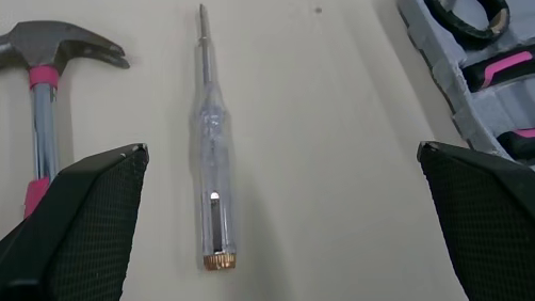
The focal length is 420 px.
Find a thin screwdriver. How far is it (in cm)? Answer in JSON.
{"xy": [219, 250], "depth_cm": 16.9}
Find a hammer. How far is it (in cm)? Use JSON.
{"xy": [42, 47], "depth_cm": 18.4}
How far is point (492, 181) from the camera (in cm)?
7.2
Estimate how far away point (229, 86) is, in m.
0.206
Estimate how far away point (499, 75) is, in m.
0.194
